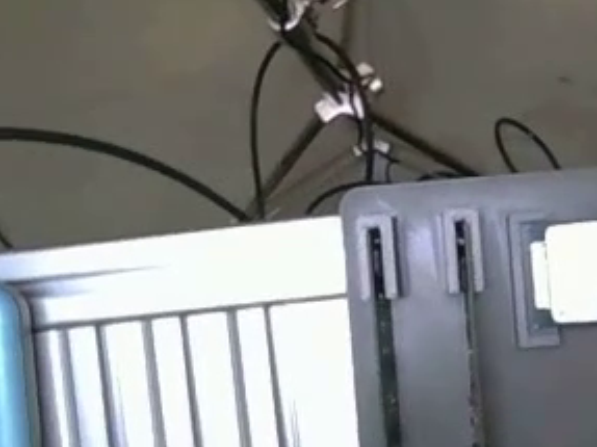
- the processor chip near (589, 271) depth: 33 cm
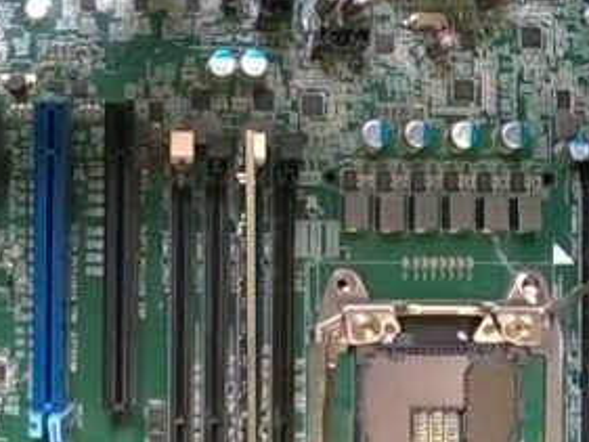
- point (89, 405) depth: 24 cm
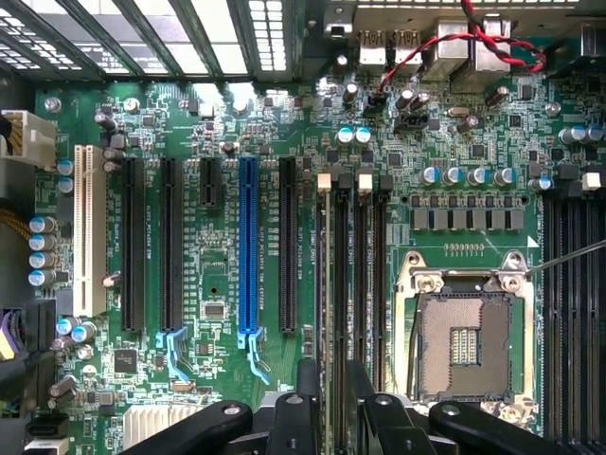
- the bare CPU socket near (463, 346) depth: 20 cm
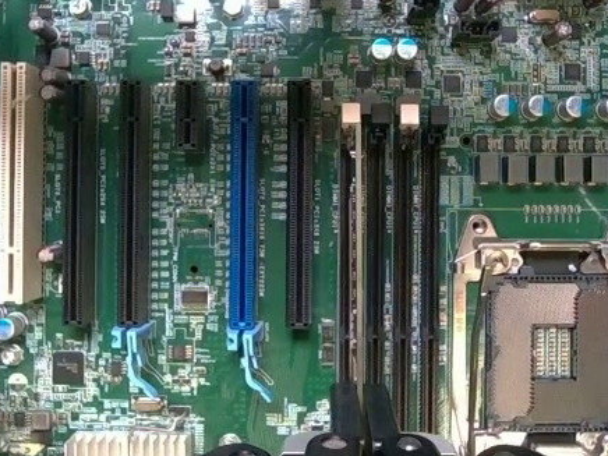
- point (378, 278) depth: 21 cm
